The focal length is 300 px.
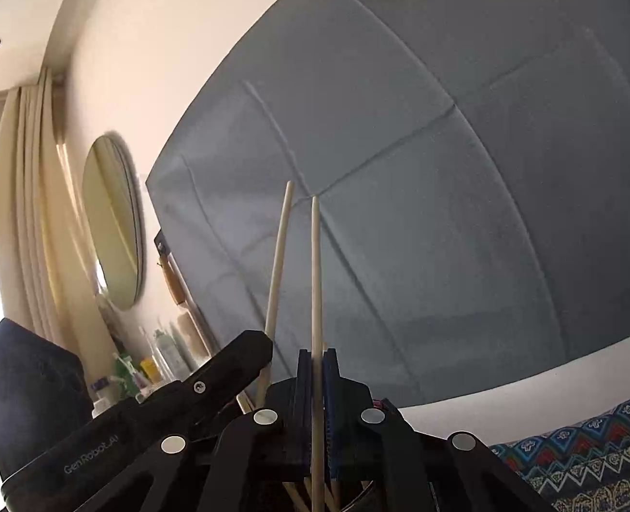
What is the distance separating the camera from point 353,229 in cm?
35.0

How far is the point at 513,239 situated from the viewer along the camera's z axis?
249mm

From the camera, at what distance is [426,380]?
339mm

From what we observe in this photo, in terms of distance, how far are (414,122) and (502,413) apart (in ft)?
1.163

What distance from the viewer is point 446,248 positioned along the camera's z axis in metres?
0.292

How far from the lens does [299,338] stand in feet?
1.446

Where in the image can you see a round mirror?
(111, 219)

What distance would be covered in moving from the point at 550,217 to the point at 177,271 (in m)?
0.666

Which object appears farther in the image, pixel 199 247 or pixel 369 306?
pixel 199 247

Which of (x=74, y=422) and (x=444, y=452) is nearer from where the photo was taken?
(x=444, y=452)

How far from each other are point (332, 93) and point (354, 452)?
0.360 m

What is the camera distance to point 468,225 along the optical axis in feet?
0.899

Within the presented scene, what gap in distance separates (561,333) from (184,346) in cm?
75.7

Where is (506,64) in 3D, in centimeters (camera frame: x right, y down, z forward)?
(19.2, -20.0, 20.7)

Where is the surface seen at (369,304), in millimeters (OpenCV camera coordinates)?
(68, 59, 361)

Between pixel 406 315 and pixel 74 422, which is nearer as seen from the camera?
pixel 74 422

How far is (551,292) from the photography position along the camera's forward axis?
0.765ft

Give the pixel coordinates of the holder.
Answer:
(350, 509)

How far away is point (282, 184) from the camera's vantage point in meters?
0.395
